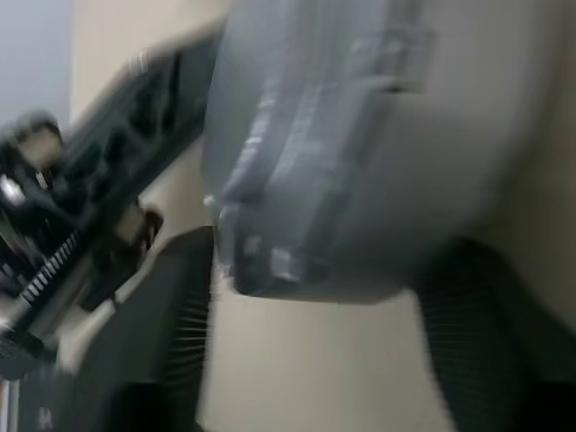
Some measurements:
### Please report the distance between the lens and point (129,79).
around 11 centimeters

### From where this photo was taken, how far away is point (308,134)?
around 6 centimeters

### Would point (30,191) be farther from the viewpoint than point (429,239)?
yes

### ok so point (329,186) and point (136,100), which one is further away from the camera in this shot
point (136,100)

### Determine the distance from point (402,162) to point (136,100).
around 7 centimeters

### dist point (129,79) to point (30,191)?
around 4 centimeters

### Estimate, in the real 3D scene, the distance from point (429,239) to point (329,186).
around 2 centimeters

